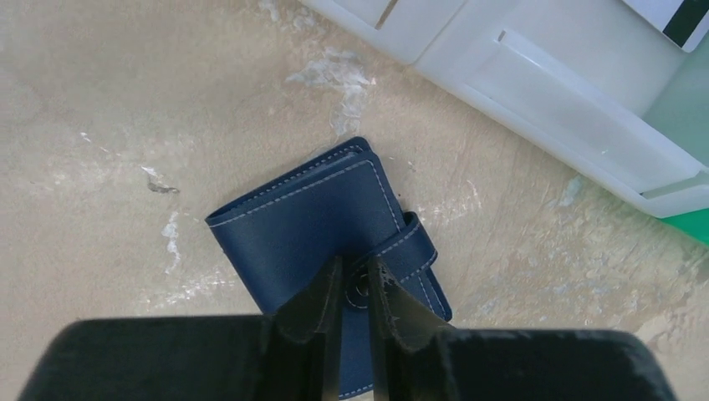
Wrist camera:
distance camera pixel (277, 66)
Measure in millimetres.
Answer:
Maybe 147mm.
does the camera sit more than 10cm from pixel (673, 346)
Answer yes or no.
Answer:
yes
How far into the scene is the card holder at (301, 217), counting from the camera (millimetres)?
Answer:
The depth is 147mm.
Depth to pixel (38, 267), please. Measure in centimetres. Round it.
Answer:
It's about 16cm away.
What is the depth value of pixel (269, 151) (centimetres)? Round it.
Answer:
Around 16cm.
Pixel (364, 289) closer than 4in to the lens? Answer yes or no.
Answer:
no
